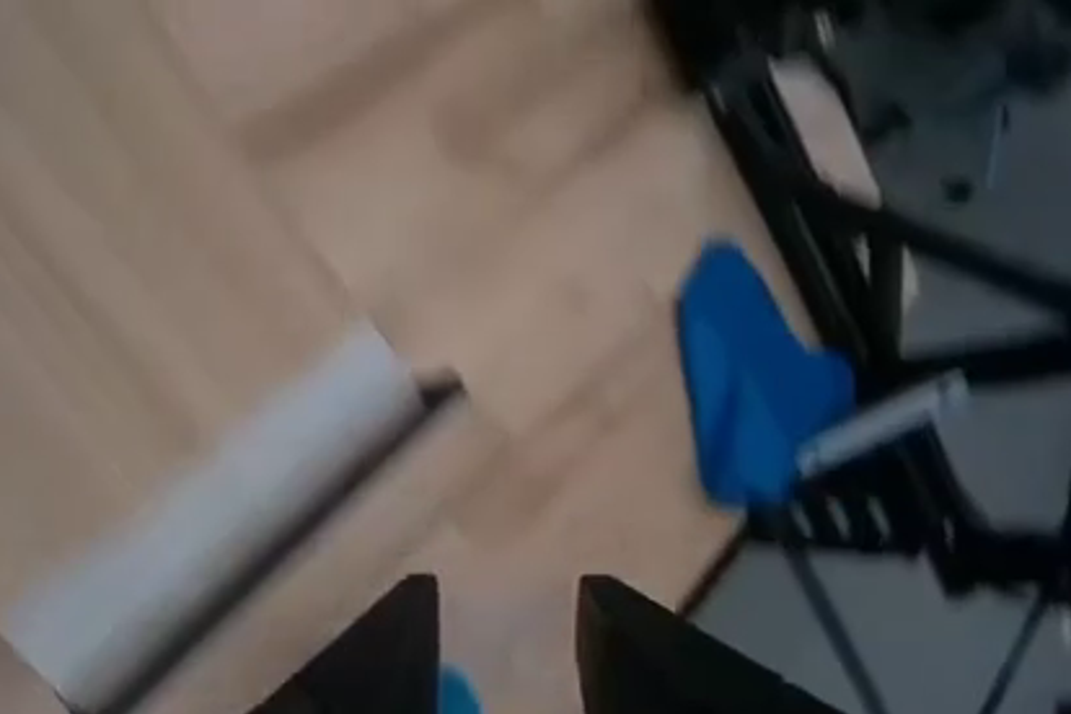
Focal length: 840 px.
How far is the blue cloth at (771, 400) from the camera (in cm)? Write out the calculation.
Actual size ≈ 20.4 cm
Endpoints: (750, 264), (786, 494)
Size in pixels = √((786 − 750)² + (494 − 264)²) = 233 px
Depth = focal length × actual size ÷ size in pixels = 840 × 20.4 ÷ 233 = 73.5 cm
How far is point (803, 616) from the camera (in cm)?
225.3
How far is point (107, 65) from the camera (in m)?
0.32
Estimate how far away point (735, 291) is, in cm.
72.0
